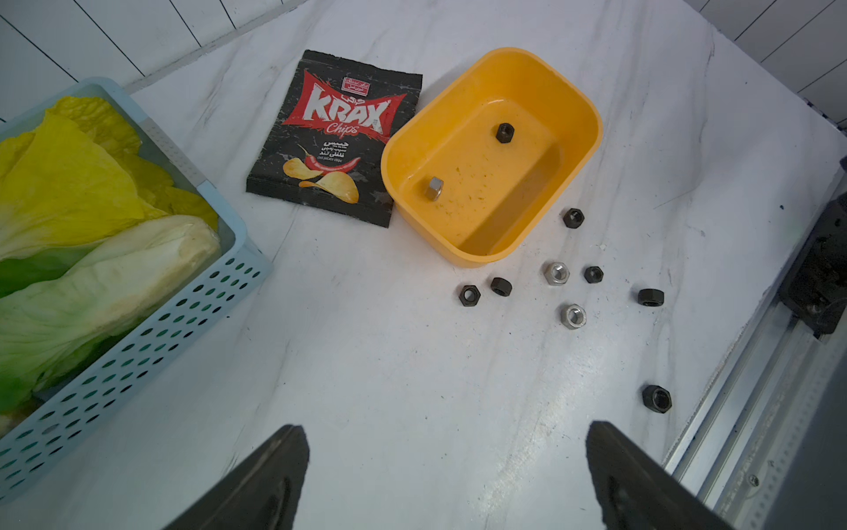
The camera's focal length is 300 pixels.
Question: Where does the silver nut at pixel (557, 273) sit laterally compared with the fingertips?
Answer: 14.5 cm right

Question: Where does the on-edge black nut at pixel (501, 285) sit laterally compared with the fingertips?
Answer: 7.3 cm right

Question: If the end effector travels 10 cm straight along where it's pointed, does it stop short of the on-edge black nut at pixel (501, 285)? Return a boolean.
Answer: True

